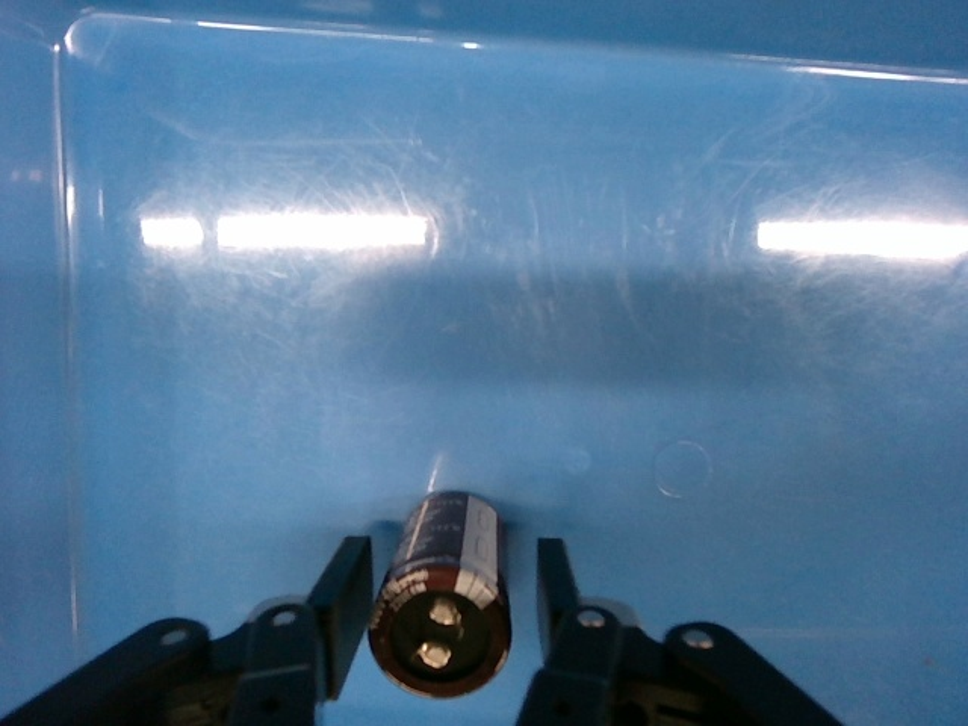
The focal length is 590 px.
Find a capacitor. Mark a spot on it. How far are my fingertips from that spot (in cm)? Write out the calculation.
Where the fingertips would meet: at (452, 591), depth ~ 16.4 cm
Capacitor: at (439, 584), depth ~ 12.4 cm
Ahead = object depth - fingertip depth = 12.4 - 16.4 = -4.0 cm
Right of the fingertips ~ 0.0 cm
Down from the fingertips ~ -1.7 cm
Distance = sqrt(ahead**2 + right**2 + down**2) = sqrt((-4.0)**2 + 0.0**2 + (-1.7)**2) = 4.3 cm
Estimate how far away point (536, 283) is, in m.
0.16
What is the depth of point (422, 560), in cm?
12.9
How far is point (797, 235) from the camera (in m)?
0.15
